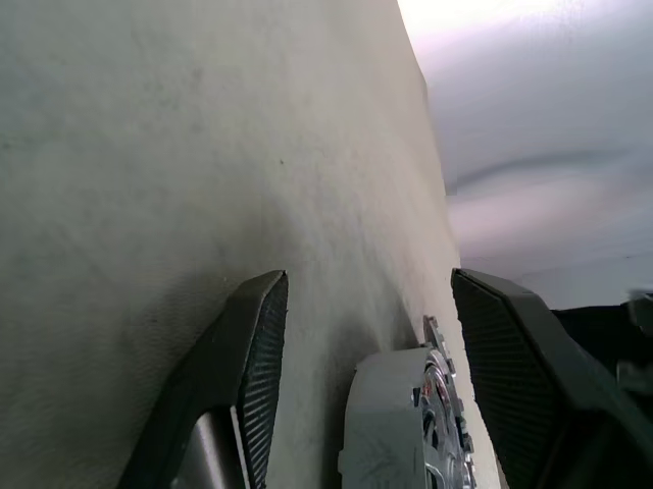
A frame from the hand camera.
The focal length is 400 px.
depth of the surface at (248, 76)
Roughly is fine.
5 inches

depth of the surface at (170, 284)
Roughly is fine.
3 inches

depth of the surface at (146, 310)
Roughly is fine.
3 inches

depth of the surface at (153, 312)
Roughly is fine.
3 inches

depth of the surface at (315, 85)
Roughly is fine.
7 inches

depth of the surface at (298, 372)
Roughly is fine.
5 inches

